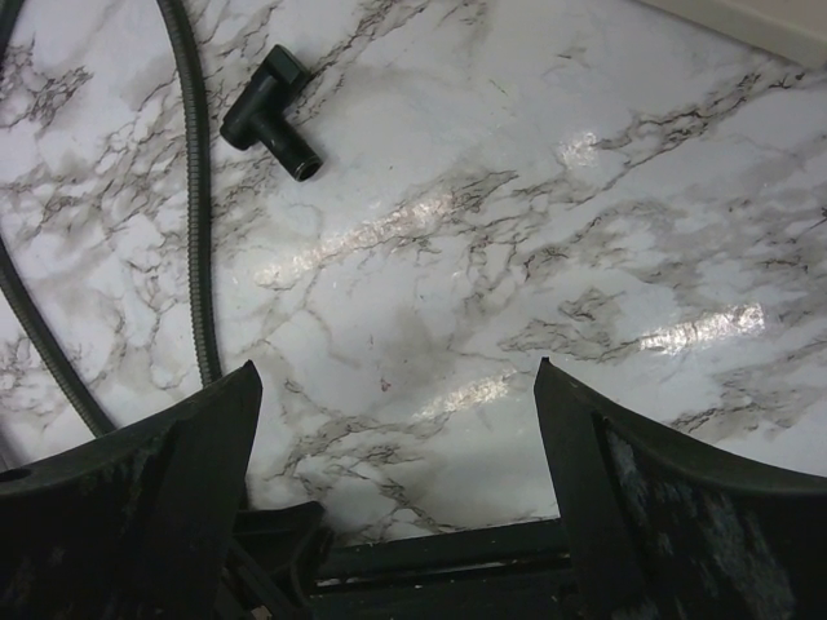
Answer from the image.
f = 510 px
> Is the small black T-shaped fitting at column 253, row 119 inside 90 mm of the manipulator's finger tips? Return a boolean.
False
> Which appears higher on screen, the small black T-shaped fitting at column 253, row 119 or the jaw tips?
The small black T-shaped fitting at column 253, row 119
